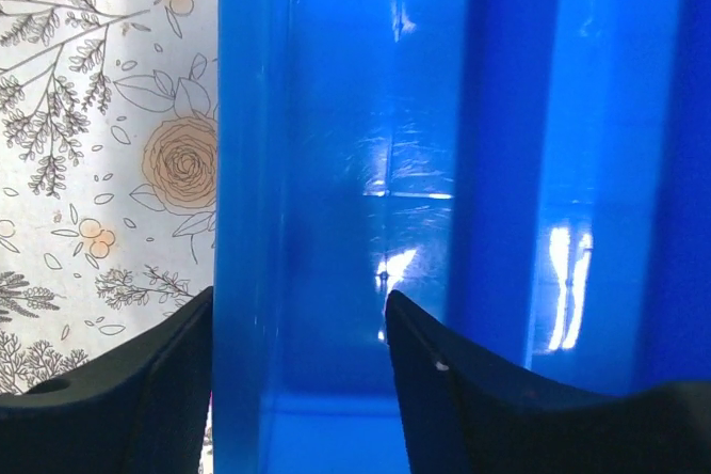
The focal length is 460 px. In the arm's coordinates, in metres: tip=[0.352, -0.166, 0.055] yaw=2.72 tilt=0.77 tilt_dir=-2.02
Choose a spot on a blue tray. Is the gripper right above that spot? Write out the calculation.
Blue tray: pixel (518, 113)
Going straight down, the gripper lands at: (304, 275)
Gap right in the picture ≈ 0.086 m
Gap up in the picture ≈ 0.066 m
Picture right, in the arm's axes = (cos(yaw), sin(yaw)) = (cos(2.72), sin(2.72)) = (-0.912, 0.409)
Picture up, in the arm's axes = (-sin(yaw), cos(yaw)) = (-0.409, -0.912)
Move = gap right * picture right + gap up * picture up = 0.086 * (-0.912, 0.409) + 0.066 * (-0.409, -0.912) = (-0.105, -0.025) m
Target = tip + move = (0.352, -0.166) + (-0.105, -0.025) = (0.247, -0.191) m
Length of the move = sqrt((-0.105)^2 + (-0.025)^2) = 0.108 m
Lined up (within 0.02 m)? 0.108 >= 0.02, so no
